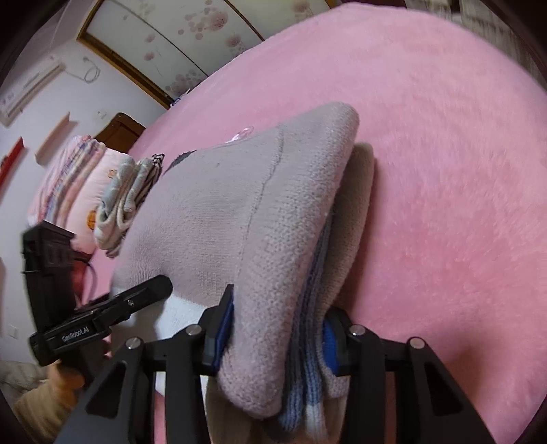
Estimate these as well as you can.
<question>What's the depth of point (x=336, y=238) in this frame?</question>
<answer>10.6 centimeters.</answer>
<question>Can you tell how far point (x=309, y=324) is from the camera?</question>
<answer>8.7 centimeters.</answer>
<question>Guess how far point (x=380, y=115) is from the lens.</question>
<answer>14.1 centimeters.</answer>
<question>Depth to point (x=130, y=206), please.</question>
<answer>40.2 centimeters.</answer>
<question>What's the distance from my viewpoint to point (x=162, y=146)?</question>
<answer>67.4 centimeters.</answer>
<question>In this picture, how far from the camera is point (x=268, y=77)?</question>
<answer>34.8 centimeters.</answer>
